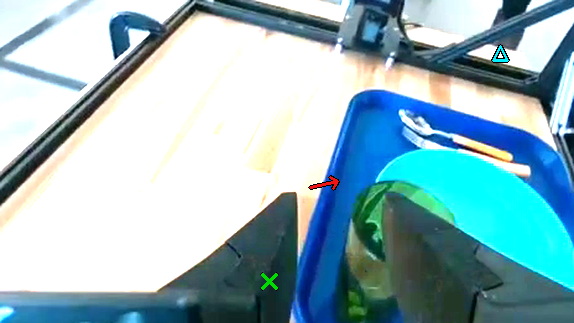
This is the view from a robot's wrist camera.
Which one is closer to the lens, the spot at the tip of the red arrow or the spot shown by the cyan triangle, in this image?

the spot at the tip of the red arrow

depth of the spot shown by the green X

6.4 cm

